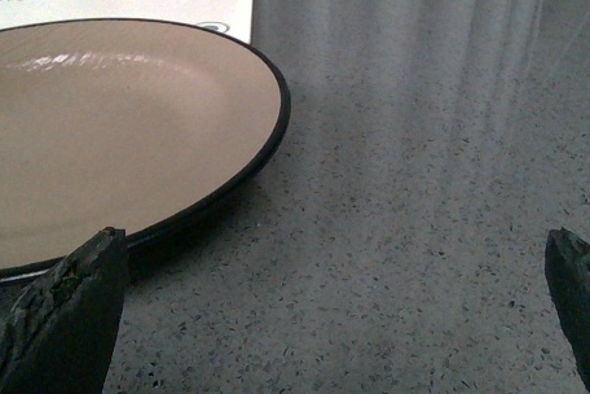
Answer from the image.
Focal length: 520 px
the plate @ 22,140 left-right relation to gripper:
left
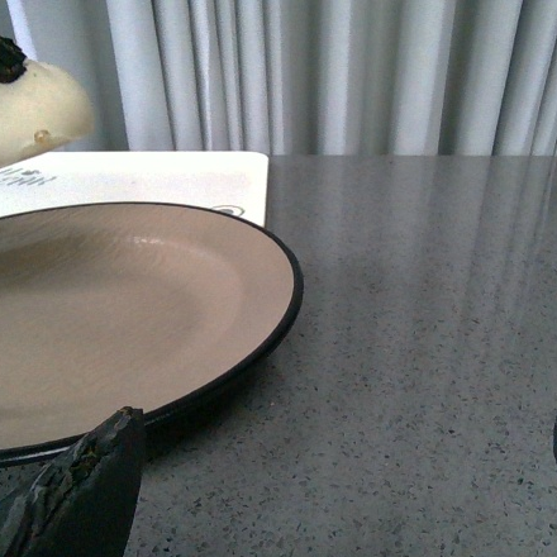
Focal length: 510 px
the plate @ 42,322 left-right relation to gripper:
left
